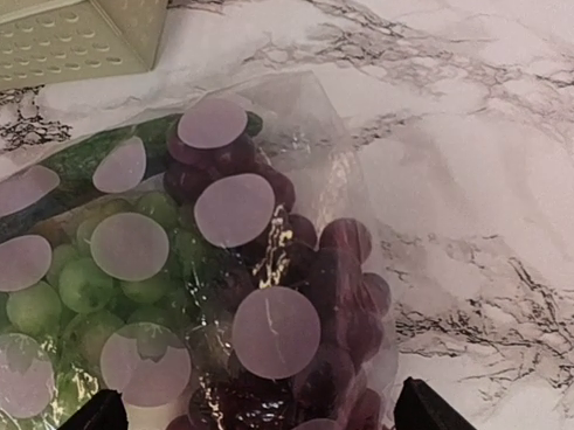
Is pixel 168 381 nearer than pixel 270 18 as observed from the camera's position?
Yes

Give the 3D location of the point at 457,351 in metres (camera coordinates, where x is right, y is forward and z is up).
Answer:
(0.083, 0.175, -0.065)

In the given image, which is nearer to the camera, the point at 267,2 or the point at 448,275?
the point at 448,275

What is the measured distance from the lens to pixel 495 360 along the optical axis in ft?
0.562

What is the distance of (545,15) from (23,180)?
306mm

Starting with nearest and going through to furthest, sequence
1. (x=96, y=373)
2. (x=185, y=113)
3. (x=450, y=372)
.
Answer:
(x=96, y=373) → (x=185, y=113) → (x=450, y=372)

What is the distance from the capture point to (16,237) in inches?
4.71

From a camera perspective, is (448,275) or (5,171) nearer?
(448,275)

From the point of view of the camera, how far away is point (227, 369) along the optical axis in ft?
0.351

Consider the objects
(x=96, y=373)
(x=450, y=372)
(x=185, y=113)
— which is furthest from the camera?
(x=450, y=372)

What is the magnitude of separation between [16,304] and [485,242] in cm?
19.9

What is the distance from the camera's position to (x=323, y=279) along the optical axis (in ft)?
0.390

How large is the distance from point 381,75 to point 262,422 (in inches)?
6.98

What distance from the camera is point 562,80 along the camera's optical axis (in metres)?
0.194

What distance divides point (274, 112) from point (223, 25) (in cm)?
7.0

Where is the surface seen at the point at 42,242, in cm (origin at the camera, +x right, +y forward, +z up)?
(-8.3, 12.0, -1.0)

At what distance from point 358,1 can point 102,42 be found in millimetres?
148

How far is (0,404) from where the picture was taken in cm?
9.0

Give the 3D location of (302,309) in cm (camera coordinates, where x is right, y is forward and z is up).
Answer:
(0.4, 11.2, -2.7)

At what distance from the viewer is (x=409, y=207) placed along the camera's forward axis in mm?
190

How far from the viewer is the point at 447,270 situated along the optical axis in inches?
7.19

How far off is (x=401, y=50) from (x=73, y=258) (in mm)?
193

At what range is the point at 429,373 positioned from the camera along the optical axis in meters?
0.174
